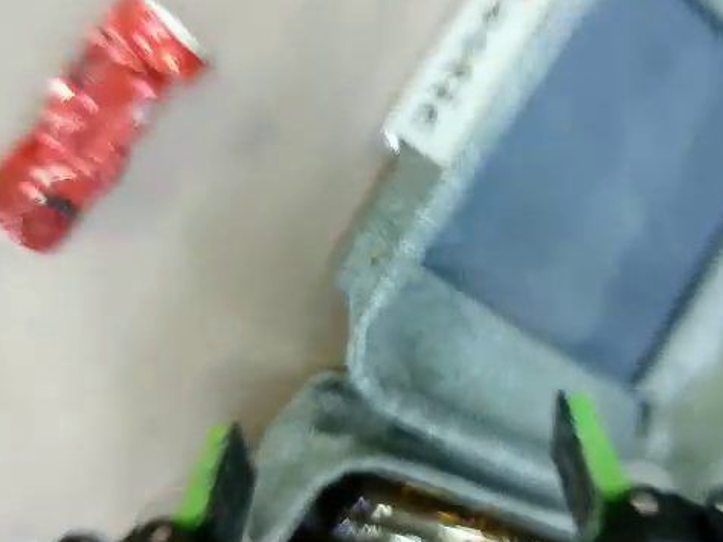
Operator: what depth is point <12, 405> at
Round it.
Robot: 28 cm from the camera.
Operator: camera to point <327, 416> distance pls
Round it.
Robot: It's roughly 26 cm from the lens.
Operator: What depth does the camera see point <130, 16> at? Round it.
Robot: That's 19 cm.
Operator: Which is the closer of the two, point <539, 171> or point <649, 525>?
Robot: The closer one is point <649, 525>.
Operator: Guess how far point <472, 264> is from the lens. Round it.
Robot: Around 28 cm.
